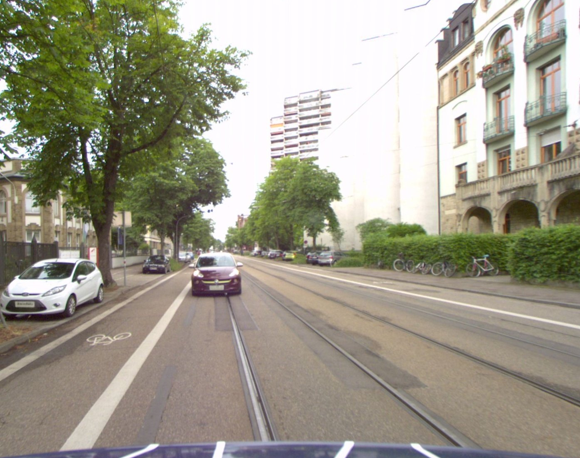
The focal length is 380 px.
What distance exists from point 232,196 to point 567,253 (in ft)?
100

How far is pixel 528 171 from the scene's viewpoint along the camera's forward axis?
21.3m

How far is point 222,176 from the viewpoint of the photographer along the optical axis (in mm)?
39595

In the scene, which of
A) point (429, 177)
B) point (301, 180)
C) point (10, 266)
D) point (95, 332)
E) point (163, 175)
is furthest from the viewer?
point (301, 180)

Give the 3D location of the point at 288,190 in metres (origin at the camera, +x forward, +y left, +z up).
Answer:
(57.19, 0.93, 5.64)

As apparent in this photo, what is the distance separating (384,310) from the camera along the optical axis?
1044 centimetres

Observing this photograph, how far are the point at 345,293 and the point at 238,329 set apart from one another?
23.6 ft

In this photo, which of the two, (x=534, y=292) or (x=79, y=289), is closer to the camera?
(x=79, y=289)

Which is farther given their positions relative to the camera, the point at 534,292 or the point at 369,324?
the point at 534,292

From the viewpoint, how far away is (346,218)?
59.9m

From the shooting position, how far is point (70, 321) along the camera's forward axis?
851 centimetres

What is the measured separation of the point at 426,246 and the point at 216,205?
25.2 metres

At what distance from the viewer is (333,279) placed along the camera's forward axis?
21313mm

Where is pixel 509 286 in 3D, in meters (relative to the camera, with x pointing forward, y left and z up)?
(15.95, -7.97, -2.25)

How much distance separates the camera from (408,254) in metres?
23.9

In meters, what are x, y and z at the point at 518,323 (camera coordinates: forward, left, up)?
(9.06, -4.72, -2.05)

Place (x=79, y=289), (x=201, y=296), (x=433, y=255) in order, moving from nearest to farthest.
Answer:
(x=79, y=289)
(x=201, y=296)
(x=433, y=255)

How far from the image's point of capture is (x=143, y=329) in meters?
7.74

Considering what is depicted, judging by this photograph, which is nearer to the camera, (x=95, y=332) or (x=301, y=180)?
(x=95, y=332)

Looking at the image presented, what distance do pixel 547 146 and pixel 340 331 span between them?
2020 cm

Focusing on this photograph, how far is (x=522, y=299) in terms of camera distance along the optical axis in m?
12.7

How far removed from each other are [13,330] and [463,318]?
1024cm

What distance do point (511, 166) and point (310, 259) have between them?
1844cm
